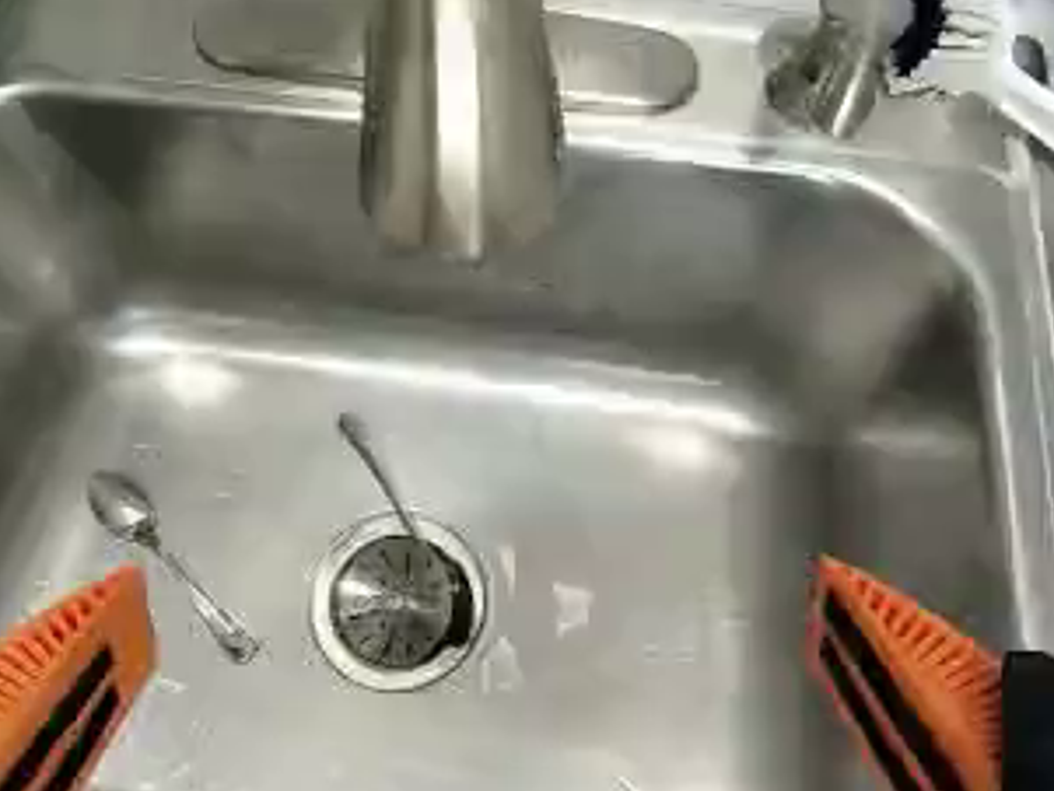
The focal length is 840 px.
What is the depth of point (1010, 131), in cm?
41.7
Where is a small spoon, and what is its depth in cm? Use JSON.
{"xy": [117, 498], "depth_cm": 55.2}
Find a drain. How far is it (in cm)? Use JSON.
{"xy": [397, 603], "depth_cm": 54.6}
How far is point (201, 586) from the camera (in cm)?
54.6
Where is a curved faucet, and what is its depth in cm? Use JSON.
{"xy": [460, 78], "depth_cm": 18.6}
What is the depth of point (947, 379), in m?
0.404
